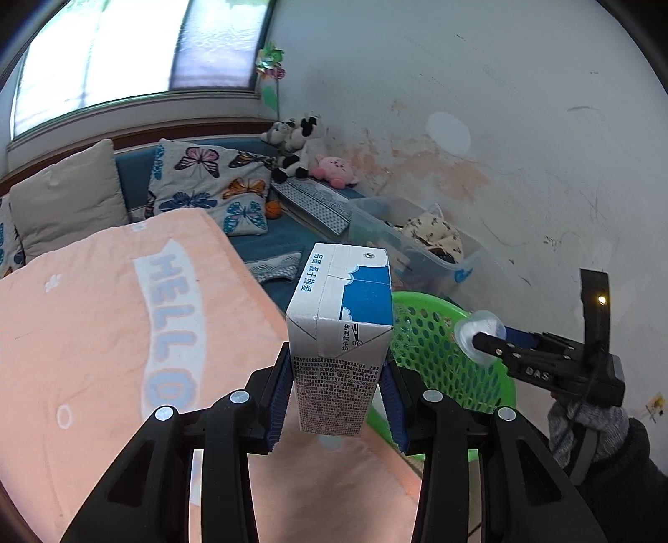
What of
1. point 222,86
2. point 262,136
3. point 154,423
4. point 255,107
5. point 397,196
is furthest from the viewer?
point 255,107

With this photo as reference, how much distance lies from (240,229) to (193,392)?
893mm

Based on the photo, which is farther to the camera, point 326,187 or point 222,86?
point 222,86

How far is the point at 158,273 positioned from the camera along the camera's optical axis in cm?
32.5

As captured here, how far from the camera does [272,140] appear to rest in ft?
3.907

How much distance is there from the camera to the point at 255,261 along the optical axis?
0.902 m

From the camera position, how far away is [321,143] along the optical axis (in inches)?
45.62

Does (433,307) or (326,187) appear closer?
(433,307)

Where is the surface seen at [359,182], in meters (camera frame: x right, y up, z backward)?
(0.127, 0.489, -1.163)

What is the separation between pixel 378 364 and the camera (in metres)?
0.098

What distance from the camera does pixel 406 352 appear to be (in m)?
0.461

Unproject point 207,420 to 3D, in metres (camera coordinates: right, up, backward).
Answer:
(-0.037, -0.040, -0.061)

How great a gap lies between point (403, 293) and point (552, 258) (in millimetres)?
662

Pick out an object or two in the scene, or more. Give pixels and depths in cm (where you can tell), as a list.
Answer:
- cup (478,334): 23.8 cm
- green mesh basket (451,359)
- stained white wall (501,146): 64.0 cm

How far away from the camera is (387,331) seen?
89 mm

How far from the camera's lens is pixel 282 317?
317 mm

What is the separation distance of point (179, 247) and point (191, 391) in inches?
10.61

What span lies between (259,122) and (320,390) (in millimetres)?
1719
